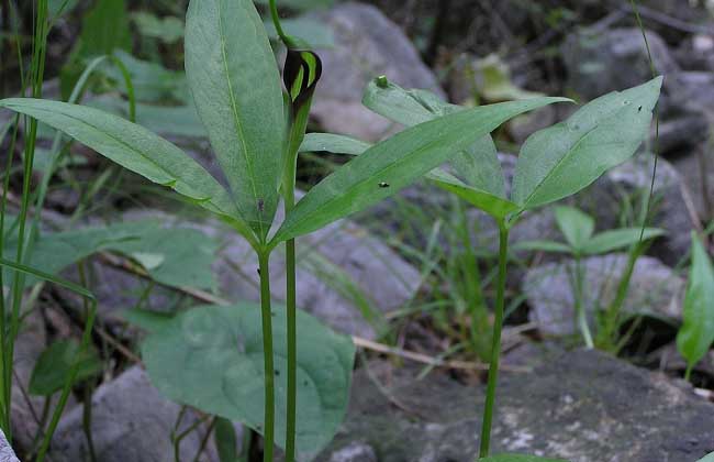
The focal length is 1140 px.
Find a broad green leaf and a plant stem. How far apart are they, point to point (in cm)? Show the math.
Broad green leaf: at (395, 164), depth ~ 47.3 cm
Plant stem: at (497, 342), depth ~ 52.1 cm
Difference across the image ~ 9.2 cm
Depth difference = 52.1 - 47.3 = 4.8 cm
Straight-line distance = sqrt(difference across the image**2 + depth difference**2) = sqrt(9.2**2 + 4.8**2) = 10.4 cm
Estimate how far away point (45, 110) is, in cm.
47.4
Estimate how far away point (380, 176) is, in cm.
47.4
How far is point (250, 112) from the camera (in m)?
0.52
